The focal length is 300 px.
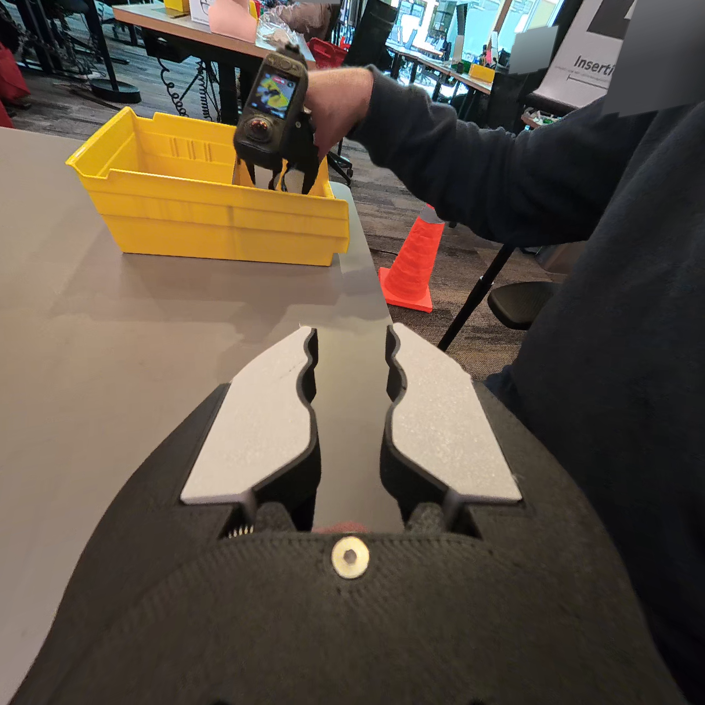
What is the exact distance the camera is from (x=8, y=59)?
210.3 centimetres

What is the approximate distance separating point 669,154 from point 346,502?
368 millimetres

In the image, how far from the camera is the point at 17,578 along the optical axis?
0.172 m

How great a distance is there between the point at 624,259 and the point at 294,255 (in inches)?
13.91

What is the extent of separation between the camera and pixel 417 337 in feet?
0.374

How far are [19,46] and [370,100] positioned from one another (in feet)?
13.982

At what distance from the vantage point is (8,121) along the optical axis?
1.848 metres

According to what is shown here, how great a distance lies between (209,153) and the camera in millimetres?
460

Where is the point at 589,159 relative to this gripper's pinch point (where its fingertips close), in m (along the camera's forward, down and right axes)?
(0.171, -0.194, 0.251)

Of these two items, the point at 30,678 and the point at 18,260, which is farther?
the point at 18,260

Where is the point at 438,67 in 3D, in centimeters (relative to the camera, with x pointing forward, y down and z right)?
(352.6, -339.5, 103.1)

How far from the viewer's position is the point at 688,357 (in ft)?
0.653

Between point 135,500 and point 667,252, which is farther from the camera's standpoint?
point 667,252

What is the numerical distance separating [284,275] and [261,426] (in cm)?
35.7

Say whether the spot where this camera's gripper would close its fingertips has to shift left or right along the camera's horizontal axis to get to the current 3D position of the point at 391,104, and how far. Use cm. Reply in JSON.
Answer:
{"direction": "right", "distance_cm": 4.5}

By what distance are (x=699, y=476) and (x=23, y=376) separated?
19.46 inches

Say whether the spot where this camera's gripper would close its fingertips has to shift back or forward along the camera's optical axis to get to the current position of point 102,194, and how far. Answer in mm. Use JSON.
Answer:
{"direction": "forward", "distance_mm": 165}

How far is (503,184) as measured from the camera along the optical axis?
37.7cm

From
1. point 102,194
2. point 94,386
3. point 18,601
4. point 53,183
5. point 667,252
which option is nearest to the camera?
point 18,601

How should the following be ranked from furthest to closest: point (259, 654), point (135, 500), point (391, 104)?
point (391, 104), point (135, 500), point (259, 654)

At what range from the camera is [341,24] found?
223.1cm

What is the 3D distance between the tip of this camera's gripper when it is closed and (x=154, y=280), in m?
0.320

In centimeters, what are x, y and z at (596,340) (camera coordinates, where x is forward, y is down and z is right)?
(25.2, -1.0, 20.7)

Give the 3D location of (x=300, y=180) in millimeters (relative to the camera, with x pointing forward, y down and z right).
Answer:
(381, -222, -67)

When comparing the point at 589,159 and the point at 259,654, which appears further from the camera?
the point at 589,159

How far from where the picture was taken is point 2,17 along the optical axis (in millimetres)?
2065

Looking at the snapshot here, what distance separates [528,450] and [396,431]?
3.1 centimetres
